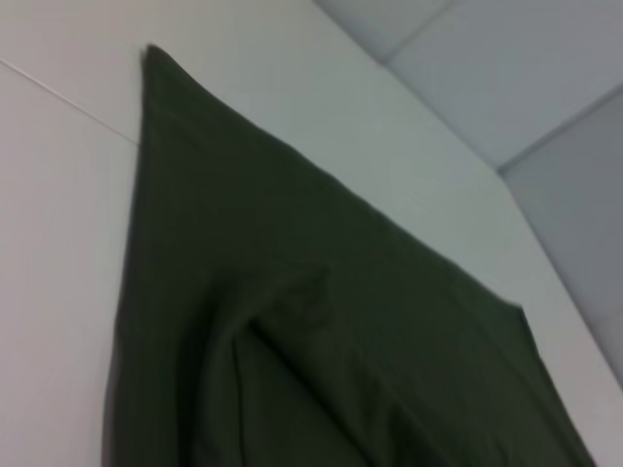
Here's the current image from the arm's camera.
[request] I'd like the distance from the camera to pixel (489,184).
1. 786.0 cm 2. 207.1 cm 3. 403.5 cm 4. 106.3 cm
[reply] 4.
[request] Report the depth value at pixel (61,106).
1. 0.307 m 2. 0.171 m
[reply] 1.
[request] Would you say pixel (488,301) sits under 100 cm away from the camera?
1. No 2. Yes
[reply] 2.
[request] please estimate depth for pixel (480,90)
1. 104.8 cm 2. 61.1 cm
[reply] 1.
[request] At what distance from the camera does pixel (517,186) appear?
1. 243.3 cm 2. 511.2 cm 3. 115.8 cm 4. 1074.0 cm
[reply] 3.
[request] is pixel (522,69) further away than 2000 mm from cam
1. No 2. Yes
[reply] 1.
